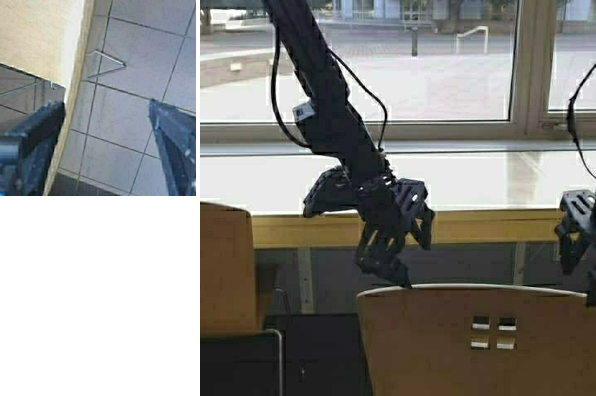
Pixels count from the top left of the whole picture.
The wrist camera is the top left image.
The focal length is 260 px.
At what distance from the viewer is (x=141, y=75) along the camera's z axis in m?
0.997

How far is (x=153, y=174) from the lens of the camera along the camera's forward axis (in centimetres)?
122.4

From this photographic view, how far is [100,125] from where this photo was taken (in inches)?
45.71

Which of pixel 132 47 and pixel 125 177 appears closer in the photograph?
pixel 132 47

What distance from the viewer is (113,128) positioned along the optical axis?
115.0 cm

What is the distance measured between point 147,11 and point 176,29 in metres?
0.116

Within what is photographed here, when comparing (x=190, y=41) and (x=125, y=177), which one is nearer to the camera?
(x=190, y=41)

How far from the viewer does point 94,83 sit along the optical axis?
1.066m

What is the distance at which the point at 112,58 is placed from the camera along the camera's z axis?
993 millimetres

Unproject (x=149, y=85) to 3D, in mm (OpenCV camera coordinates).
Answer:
(200, -47, 1009)

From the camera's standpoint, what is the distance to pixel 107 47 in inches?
38.55

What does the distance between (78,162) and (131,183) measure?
0.274 metres

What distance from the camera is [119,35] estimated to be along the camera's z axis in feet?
3.096

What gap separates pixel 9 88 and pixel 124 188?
2.374ft

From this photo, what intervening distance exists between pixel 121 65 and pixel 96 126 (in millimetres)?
316

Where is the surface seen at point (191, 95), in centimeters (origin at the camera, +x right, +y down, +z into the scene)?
(35.7, -1.2, 98.3)

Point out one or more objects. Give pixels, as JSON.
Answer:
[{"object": "chair", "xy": [23, 33]}]
